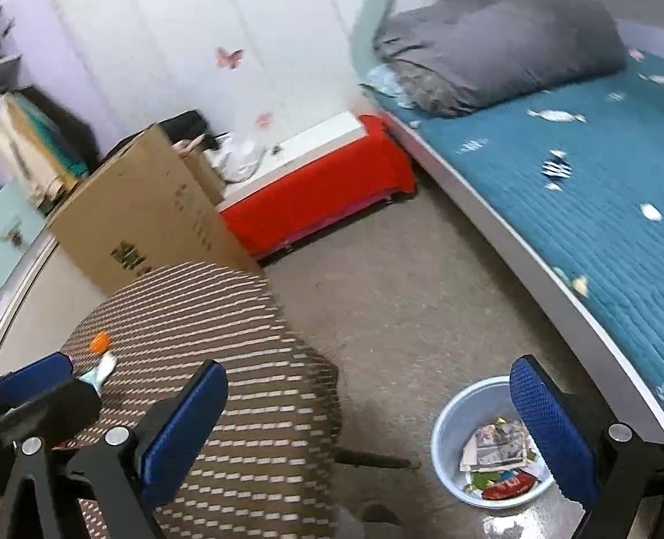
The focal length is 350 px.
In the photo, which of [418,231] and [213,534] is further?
[418,231]

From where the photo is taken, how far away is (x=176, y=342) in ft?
1.045

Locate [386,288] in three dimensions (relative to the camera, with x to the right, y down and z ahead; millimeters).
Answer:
(191, 67, 1226)

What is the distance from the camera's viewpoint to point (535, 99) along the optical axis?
88.4cm

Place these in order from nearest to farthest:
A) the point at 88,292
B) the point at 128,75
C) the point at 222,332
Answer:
the point at 222,332
the point at 88,292
the point at 128,75

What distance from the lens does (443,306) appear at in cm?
106.8

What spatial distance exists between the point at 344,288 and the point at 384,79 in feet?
2.898

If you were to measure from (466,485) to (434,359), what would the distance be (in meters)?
0.394

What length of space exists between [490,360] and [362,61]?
1.344 m

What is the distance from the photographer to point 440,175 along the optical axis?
3.249ft

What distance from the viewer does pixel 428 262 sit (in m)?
1.218

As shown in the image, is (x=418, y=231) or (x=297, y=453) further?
(x=418, y=231)

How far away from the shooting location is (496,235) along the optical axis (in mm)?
726

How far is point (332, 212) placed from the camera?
1488mm

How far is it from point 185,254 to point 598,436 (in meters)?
1.186

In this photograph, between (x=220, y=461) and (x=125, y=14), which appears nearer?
(x=220, y=461)

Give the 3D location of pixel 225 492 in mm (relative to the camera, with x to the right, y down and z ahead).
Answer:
(-72, 142, 186)

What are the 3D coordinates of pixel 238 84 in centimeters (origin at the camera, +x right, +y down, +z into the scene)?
(-44.4, -83.4, 140.7)

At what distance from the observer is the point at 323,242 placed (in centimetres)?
157.1

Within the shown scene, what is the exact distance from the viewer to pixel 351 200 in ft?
4.808

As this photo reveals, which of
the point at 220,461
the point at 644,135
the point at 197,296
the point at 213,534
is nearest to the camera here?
the point at 213,534

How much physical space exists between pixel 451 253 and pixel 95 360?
3.653 feet

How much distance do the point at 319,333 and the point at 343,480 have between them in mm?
531
